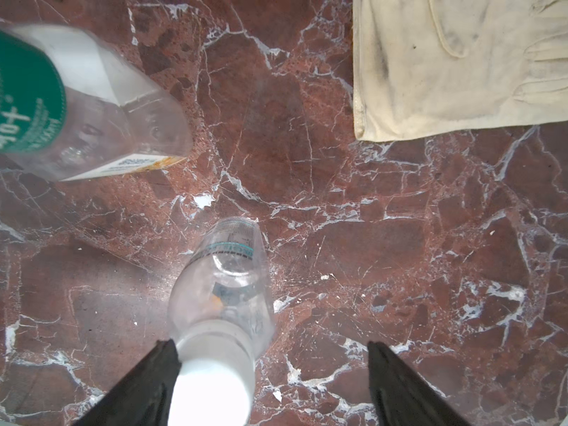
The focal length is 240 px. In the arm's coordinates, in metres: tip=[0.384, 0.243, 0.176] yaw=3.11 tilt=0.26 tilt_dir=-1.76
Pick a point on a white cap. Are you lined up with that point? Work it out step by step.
White cap: pixel (212, 397)
Spot straight below the gripper: (264, 231)
Error right in the image ≈ -0.023 m
Error up in the image ≈ -0.018 m
Image right, in the arm's axes = (cos(yaw), sin(yaw)) = (cos(3.11), sin(3.11)) = (-1.000, 0.032)
Image up, in the arm's axes = (-sin(yaw), cos(yaw)) = (-0.032, -1.000)
Move = error right × image right + error up × image up = -0.023 × (-1.000, 0.032) + (-0.018) × (-0.032, -1.000) = (0.024, 0.017) m
Goal = tip + move = (0.384, 0.243) + (0.024, 0.017) = (0.408, 0.260) m
Distance to move = √(0.024² + 0.017²) = 0.029 m
Lined up (within 0.02 m)? 0.029 ≥ 0.02, so no
